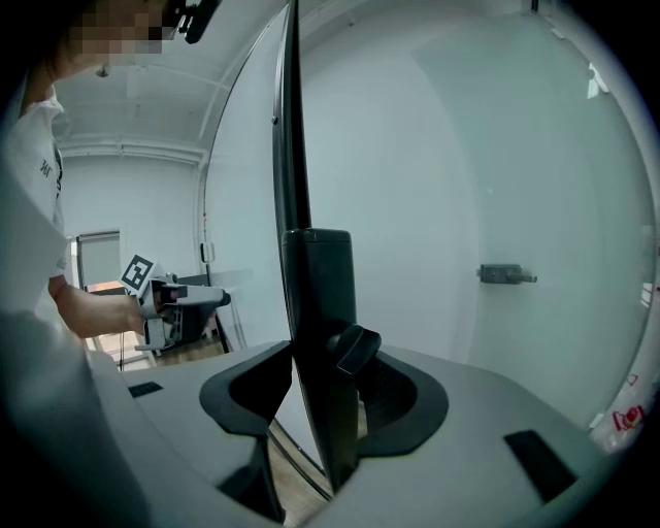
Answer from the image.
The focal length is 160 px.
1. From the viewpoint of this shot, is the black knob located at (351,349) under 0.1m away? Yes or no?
yes
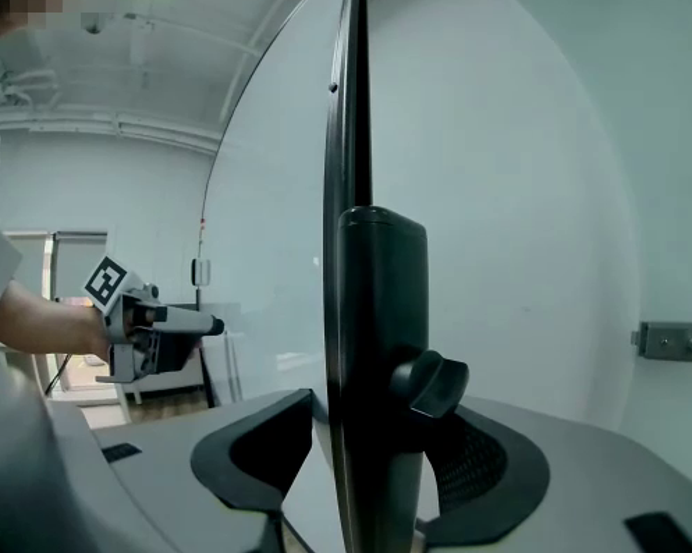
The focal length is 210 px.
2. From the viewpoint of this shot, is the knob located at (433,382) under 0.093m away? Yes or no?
yes
